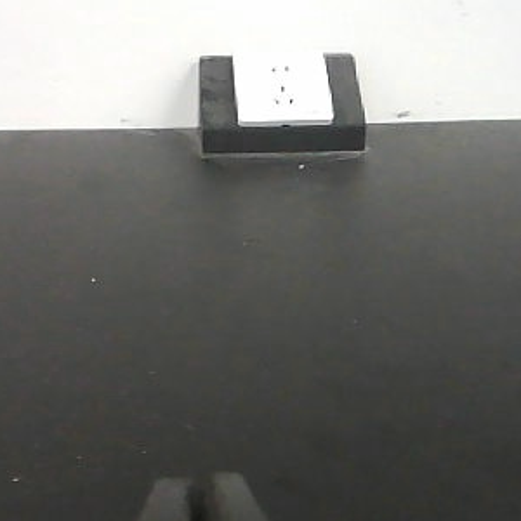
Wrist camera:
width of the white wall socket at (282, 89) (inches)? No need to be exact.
I'd put it at 3 inches.

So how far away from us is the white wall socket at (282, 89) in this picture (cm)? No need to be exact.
It's 78 centimeters away.

